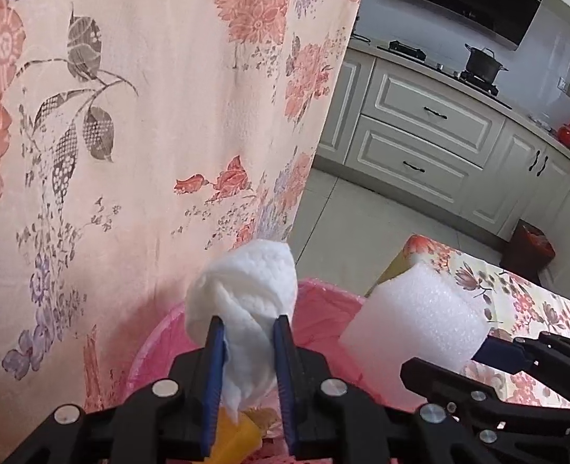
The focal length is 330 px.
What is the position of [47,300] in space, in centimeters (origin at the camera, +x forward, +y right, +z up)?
(10.1, -9.2, -2.6)

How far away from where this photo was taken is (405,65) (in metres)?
1.38

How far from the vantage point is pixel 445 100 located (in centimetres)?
140.8

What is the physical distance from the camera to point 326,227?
1513 mm

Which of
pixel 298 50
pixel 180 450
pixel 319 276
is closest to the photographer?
pixel 180 450

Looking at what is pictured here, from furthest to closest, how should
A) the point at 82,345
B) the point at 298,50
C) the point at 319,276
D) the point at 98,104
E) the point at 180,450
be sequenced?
the point at 319,276 > the point at 298,50 > the point at 82,345 > the point at 98,104 > the point at 180,450

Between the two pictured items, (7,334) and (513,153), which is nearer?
(7,334)

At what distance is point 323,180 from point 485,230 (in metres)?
1.03

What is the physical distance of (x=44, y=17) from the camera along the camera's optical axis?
0.232ft

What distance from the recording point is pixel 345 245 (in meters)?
1.45

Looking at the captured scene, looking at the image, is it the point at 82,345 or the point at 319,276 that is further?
the point at 319,276

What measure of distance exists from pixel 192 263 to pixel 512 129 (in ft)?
5.71

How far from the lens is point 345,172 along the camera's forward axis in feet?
6.03

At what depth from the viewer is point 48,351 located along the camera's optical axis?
0.314 ft

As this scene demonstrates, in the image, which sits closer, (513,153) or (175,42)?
(175,42)

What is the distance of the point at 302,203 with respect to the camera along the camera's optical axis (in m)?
1.62

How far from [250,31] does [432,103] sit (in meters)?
1.55

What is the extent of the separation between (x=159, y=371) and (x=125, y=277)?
7.5 cm

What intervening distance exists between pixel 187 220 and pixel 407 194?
1.71 meters

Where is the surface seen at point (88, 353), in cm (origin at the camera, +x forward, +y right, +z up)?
(15.5, -11.4, -7.1)

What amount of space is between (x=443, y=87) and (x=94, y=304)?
1.70 metres

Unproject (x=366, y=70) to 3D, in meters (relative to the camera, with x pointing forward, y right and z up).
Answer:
(1.474, 0.426, 0.811)

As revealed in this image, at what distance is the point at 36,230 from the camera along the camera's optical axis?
9.3 cm
